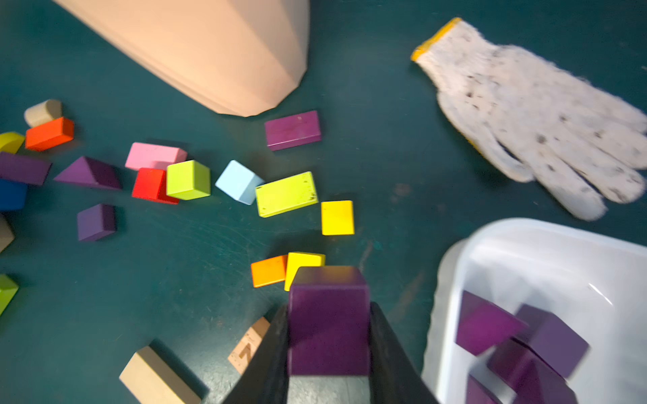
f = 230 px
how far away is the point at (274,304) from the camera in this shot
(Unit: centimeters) 22.1 centimeters
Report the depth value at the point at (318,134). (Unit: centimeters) 24.3 centimeters
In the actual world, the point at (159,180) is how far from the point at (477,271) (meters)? 0.321 meters
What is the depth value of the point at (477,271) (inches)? 8.1 inches
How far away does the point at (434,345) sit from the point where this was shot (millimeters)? 168 millimeters
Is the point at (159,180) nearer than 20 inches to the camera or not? Yes
